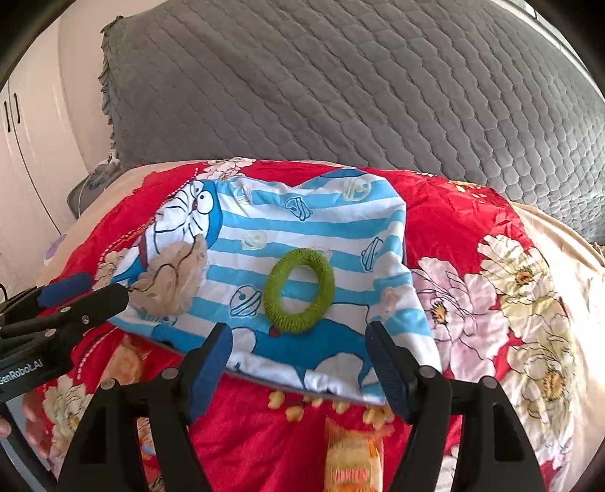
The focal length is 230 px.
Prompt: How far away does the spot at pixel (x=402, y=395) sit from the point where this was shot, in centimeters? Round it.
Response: 7cm.

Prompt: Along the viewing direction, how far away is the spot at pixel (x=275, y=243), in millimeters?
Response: 276mm.

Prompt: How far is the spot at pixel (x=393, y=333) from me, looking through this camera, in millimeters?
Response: 143mm.

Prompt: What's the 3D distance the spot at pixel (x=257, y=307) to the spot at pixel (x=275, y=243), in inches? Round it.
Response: 3in.

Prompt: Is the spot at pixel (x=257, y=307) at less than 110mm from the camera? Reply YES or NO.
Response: NO.

